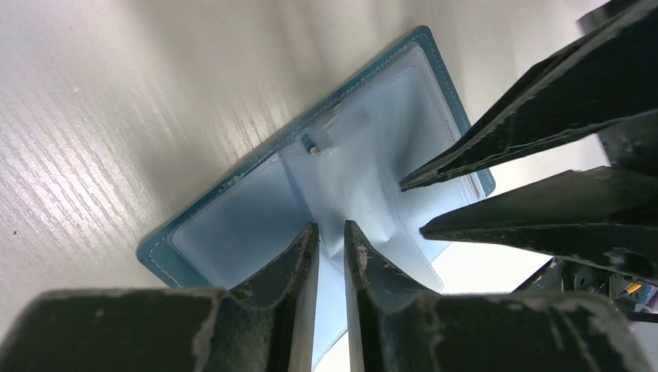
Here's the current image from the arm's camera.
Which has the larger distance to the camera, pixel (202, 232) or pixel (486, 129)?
Farther: pixel (202, 232)

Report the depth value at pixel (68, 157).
The depth is 0.11 metres.

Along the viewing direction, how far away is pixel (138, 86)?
It's roughly 0.11 metres from the lens.

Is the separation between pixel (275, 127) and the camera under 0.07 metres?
Nope.

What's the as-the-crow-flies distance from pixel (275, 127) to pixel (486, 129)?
About 0.08 metres apart.

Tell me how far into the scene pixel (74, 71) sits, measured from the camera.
0.11 metres, roughly.

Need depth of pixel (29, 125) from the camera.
That's 0.10 metres.

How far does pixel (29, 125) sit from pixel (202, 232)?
My estimate is 0.06 metres.

